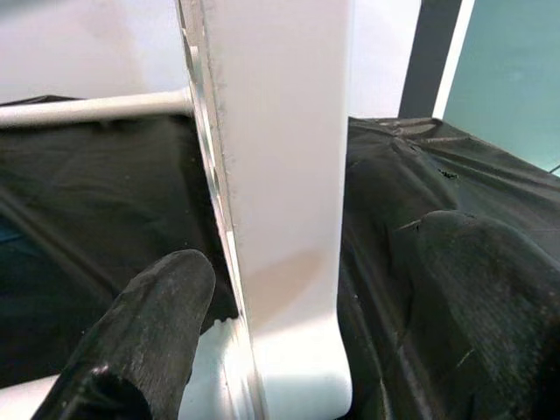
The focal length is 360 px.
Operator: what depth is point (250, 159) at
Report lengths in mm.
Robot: Somewhere near 102 millimeters.
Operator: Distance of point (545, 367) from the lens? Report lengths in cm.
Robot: The depth is 6 centimeters.
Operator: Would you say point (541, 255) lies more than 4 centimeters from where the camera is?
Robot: yes
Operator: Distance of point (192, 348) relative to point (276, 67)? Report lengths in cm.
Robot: That's roughly 7 centimeters.
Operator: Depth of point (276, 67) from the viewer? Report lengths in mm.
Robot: Around 87 millimeters.
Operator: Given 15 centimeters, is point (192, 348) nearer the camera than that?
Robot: yes
